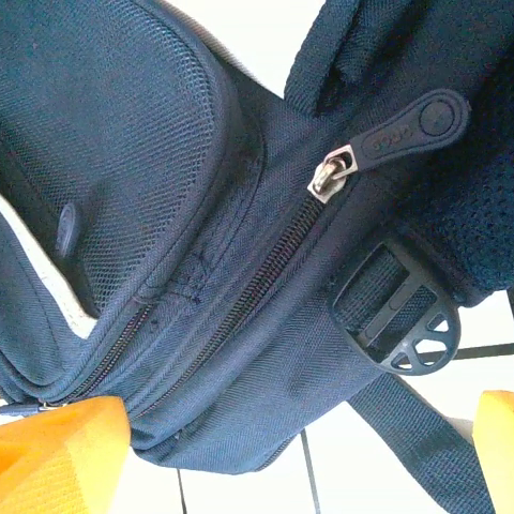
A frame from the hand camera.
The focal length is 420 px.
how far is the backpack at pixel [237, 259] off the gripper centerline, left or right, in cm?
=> left 1.9 centimetres
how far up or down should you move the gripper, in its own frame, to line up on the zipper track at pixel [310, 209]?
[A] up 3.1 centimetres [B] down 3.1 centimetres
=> [A] up 3.1 centimetres
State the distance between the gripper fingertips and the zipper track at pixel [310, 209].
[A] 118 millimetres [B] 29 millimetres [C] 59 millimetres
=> [C] 59 millimetres
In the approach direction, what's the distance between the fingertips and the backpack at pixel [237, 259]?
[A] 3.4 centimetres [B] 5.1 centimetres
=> [B] 5.1 centimetres
